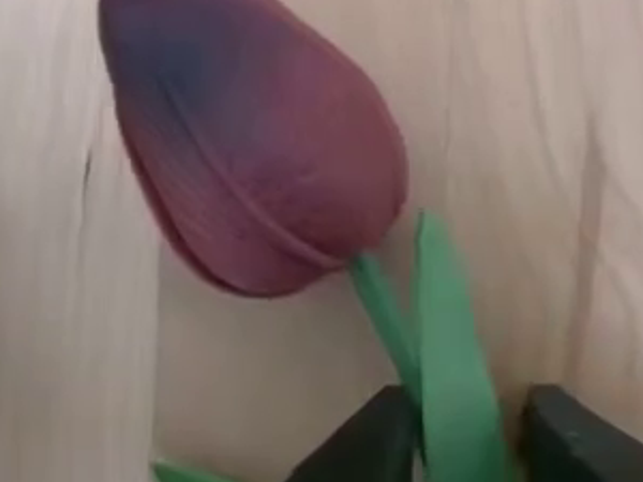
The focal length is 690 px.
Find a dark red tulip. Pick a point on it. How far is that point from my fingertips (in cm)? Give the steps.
Where the fingertips would meet: pixel (475, 408), depth ≈ 10.9 cm
Dark red tulip: pixel (260, 129), depth ≈ 8.2 cm
Forward = object depth - fingertip depth = 8.2 - 10.9 = -2.7 cm
Right of the fingertips ≈ -2.8 cm
Down from the fingertips ≈ -3.8 cm
Straight-line distance = √(forward² + right² + down²) = √((-2.7)² + (-2.8)² + (-3.8)²) = 5.4 cm
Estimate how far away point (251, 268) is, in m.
0.085
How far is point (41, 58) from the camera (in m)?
0.109
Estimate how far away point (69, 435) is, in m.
0.106
